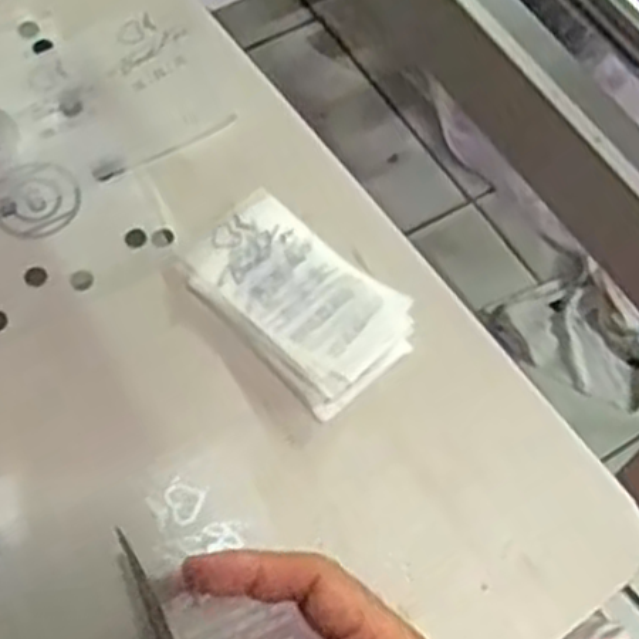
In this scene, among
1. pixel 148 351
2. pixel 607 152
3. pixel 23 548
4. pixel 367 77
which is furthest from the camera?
pixel 367 77

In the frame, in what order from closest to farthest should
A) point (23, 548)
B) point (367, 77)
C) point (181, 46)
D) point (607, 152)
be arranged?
1. point (23, 548)
2. point (181, 46)
3. point (607, 152)
4. point (367, 77)

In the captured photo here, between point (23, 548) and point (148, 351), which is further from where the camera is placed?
point (148, 351)

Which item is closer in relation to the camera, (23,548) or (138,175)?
(23,548)

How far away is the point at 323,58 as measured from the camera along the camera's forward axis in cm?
152.9

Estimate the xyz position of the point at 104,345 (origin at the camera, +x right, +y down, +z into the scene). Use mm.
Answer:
(-100, 12, 483)

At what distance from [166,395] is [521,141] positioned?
31.0 centimetres

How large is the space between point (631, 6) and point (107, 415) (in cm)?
35.4

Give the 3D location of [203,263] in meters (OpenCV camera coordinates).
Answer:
(-0.055, -0.027, 0.496)

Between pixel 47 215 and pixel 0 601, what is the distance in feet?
0.615

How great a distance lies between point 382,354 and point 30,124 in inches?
8.56

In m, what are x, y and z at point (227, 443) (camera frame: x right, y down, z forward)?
(-0.041, 0.055, 0.463)

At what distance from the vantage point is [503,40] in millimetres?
645

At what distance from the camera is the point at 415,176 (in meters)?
1.448

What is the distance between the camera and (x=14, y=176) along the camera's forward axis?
516mm

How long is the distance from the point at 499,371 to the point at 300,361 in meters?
0.094

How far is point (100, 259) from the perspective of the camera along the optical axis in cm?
50.1

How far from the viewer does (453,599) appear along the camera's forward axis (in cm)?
44.2

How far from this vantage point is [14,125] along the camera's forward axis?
1.734ft

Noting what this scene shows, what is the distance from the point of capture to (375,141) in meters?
1.462

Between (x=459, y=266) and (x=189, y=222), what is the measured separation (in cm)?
90.6

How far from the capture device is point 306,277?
49.5cm

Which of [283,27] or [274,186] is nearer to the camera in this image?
[274,186]
